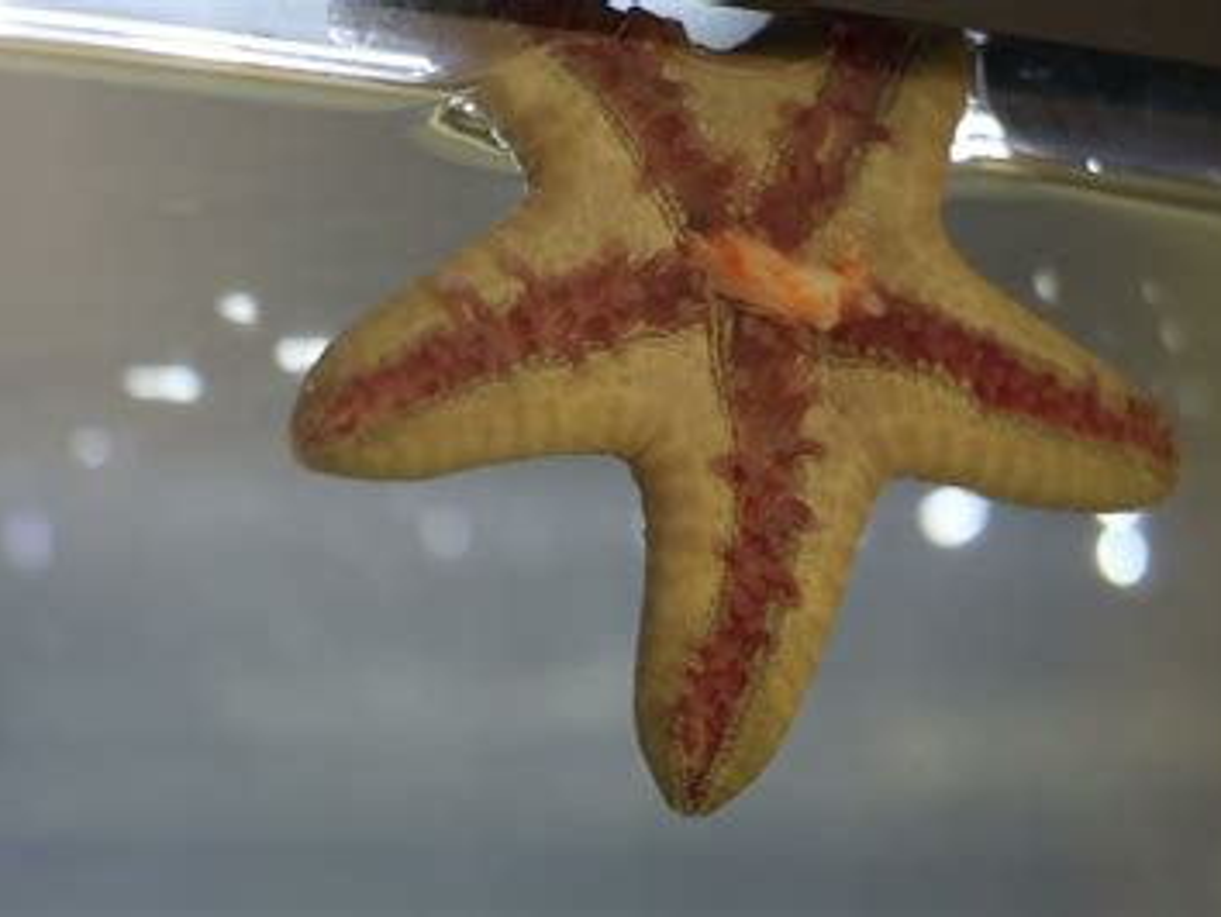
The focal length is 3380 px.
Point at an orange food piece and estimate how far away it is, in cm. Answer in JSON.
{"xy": [784, 280], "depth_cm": 53.3}
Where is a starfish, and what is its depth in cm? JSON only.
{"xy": [729, 346], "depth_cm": 53.0}
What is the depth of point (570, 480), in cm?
58.4
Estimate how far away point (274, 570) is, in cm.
56.6
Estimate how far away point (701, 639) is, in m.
0.513
